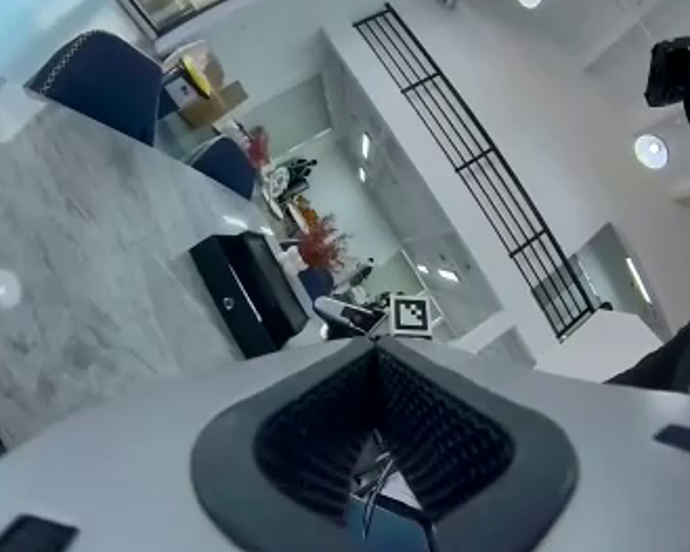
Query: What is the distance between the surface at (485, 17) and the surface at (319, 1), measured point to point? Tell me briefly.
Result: The distance is about 2.81m.
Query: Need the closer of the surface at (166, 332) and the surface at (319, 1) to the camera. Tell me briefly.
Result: Closer: the surface at (166, 332)
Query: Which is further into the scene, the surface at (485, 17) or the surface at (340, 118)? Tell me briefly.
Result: The surface at (340, 118), by depth.
